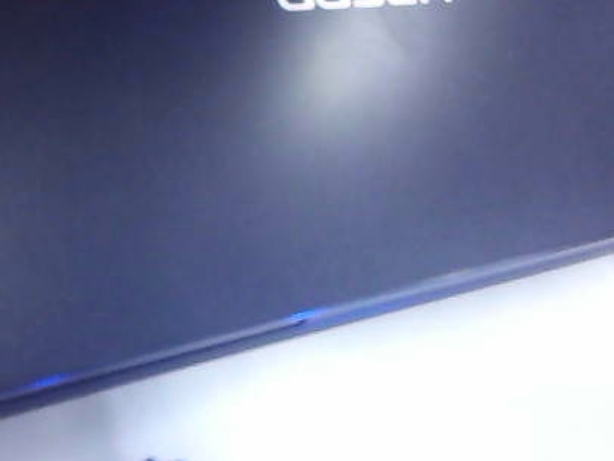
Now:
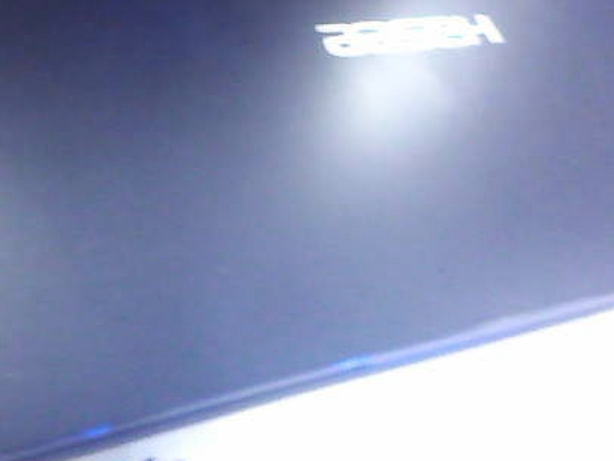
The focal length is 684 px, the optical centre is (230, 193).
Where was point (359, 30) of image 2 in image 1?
out of view
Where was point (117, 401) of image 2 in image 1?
[58, 354]
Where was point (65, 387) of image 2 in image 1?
[4, 342]
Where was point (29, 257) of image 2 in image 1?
out of view
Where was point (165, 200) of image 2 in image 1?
[110, 154]
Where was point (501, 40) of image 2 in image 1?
out of view
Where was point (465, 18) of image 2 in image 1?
out of view
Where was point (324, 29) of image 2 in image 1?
out of view
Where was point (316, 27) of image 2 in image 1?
out of view
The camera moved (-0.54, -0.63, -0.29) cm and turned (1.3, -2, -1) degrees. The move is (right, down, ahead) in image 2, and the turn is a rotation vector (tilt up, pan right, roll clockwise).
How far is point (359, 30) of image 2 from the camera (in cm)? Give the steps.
In image 1: out of view, so can't triangulate
Depth by eye: about 18.1 cm
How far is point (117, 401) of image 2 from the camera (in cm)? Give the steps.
In image 1: (58, 354)
Lens distortion: small
Without the rotation = (58, 354) rotated by (-1.3, 2, 1) degrees = (79, 366)
Parallax in x = 79 - 117 = -38 px
Pixels from centre = 79 - 230 = -151 px
Depth = (focal length * move right - pixels from centre * move ahead) / parallax = (684 * (-0.54) - (-151) * (-0.29)) / (-38) = (-369.36 - 43.79) / (-38) = -413.15 / (-38) = 10.9 cm
